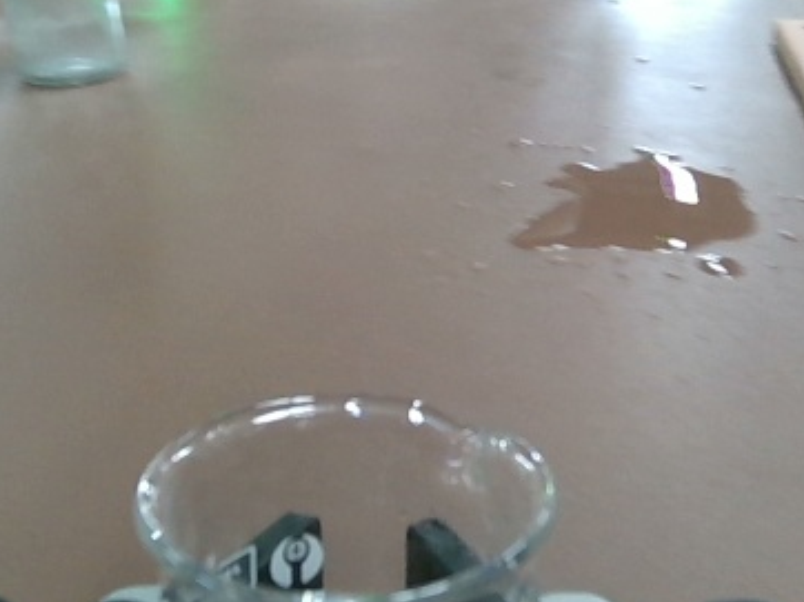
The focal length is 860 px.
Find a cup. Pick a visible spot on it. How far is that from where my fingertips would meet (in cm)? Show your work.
Where the fingertips would meet: pixel (371, 550), depth ≈ 16.4 cm
Cup: pixel (345, 543), depth ≈ 15.1 cm
Forward = object depth - fingertip depth = 15.1 - 16.4 = -1.3 cm
Right of the fingertips ≈ -0.4 cm
Down from the fingertips ≈ -0.6 cm
Total distance = √(forward² + right² + down²) = √((-1.3)² + (-0.4)² + (-0.6)²) = 1.5 cm
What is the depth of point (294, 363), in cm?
27.1
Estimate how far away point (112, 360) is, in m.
0.271
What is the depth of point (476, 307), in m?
0.300
